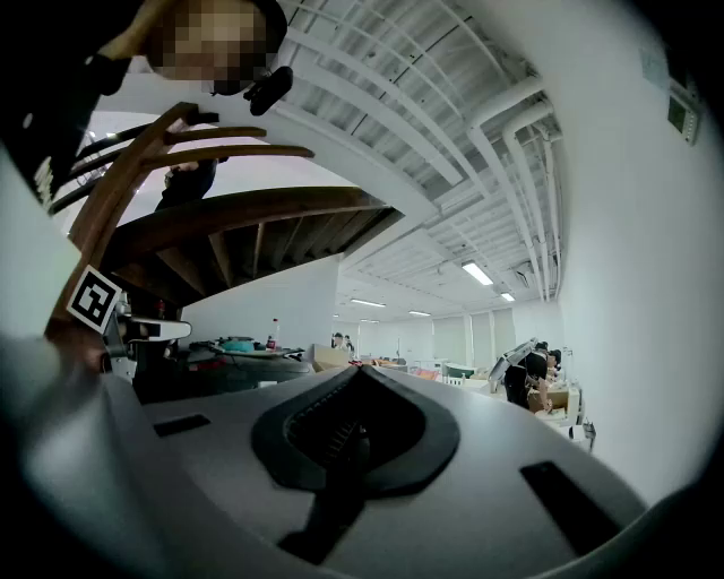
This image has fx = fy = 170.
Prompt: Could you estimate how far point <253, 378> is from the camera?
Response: roughly 59.4 centimetres

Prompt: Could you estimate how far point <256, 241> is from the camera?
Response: roughly 101.2 centimetres

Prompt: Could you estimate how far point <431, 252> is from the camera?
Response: roughly 224.9 centimetres

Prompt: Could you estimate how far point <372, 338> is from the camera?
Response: roughly 619.0 centimetres

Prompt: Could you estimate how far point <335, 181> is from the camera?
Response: roughly 115.7 centimetres

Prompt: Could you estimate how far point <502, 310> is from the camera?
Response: roughly 436.5 centimetres

